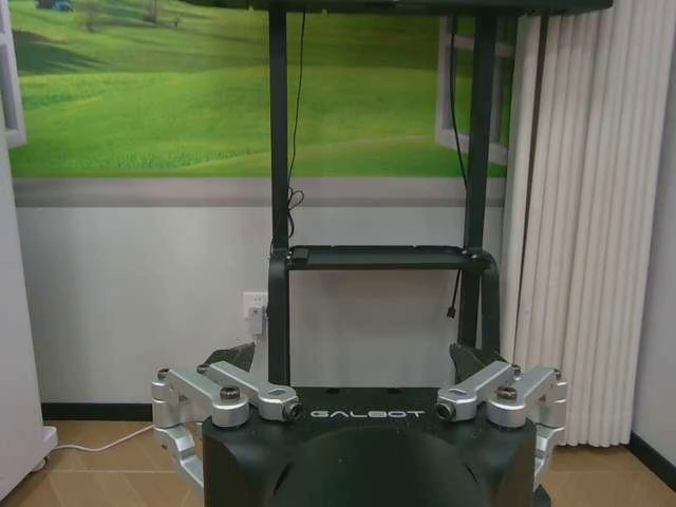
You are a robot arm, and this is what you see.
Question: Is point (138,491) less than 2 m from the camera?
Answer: yep

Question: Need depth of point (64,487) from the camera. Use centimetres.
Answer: 103.7 cm

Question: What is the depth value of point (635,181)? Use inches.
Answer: 41.1 in

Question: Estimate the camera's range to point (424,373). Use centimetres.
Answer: 129.8 cm

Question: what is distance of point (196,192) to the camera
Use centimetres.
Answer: 119.1 cm

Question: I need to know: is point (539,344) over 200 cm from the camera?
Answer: nope

